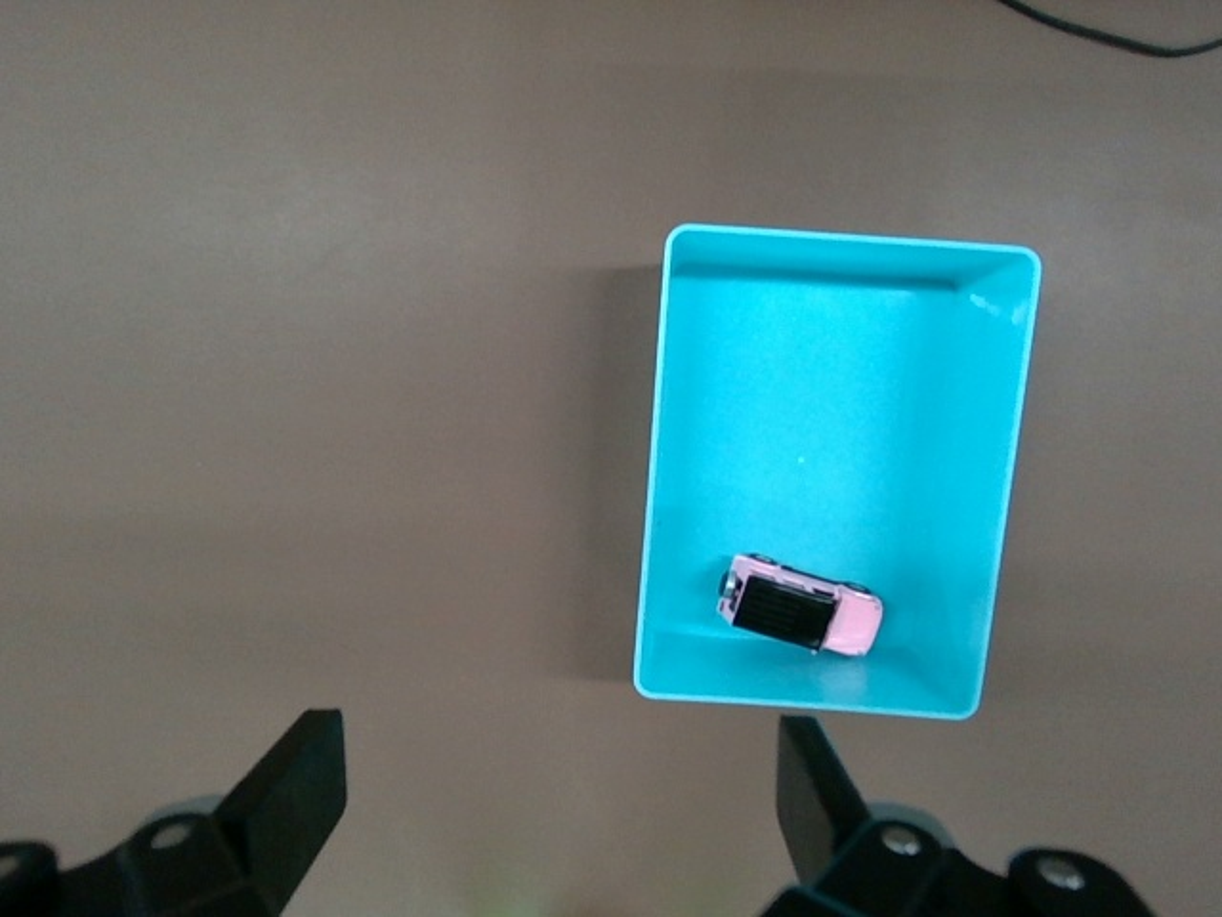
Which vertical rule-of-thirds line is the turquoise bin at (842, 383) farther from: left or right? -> left
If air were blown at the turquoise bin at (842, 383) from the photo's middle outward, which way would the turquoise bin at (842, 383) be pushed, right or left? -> right
